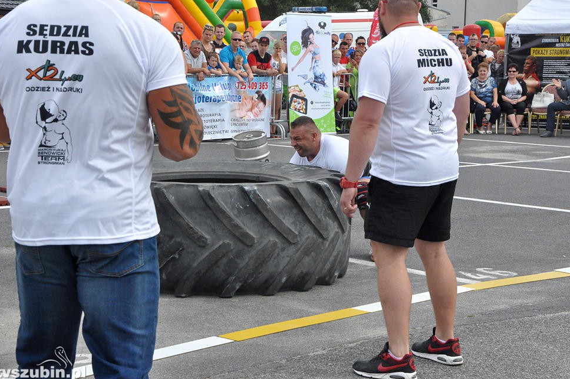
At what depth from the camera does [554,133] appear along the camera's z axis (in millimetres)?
18666

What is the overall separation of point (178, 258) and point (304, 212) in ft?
2.80

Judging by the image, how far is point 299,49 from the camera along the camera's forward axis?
51.6 feet

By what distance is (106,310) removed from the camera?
2.33 metres

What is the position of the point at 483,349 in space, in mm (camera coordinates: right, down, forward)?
(1034, 830, 4169)

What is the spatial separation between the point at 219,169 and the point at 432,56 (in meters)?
2.88

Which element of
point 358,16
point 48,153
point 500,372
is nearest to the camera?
point 48,153

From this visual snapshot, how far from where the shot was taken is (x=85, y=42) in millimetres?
2267

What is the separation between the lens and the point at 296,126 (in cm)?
587

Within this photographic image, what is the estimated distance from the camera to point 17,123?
7.65 feet

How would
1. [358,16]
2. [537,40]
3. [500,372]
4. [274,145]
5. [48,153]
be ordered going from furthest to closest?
1. [358,16]
2. [537,40]
3. [274,145]
4. [500,372]
5. [48,153]

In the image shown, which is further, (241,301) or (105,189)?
(241,301)

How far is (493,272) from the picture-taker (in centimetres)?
592

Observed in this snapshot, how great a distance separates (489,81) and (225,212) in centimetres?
1467

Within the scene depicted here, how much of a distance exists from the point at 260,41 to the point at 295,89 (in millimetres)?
1329

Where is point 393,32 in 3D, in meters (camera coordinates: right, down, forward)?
(0.51, -0.73, 3.73)

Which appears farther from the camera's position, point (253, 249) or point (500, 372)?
point (253, 249)

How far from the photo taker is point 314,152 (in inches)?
241

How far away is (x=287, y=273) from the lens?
17.0ft

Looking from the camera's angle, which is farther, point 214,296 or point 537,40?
point 537,40

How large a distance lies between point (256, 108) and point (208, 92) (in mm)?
1265

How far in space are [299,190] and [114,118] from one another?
9.56 ft

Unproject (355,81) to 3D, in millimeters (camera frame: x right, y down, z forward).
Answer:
(1584, -2423, 17923)
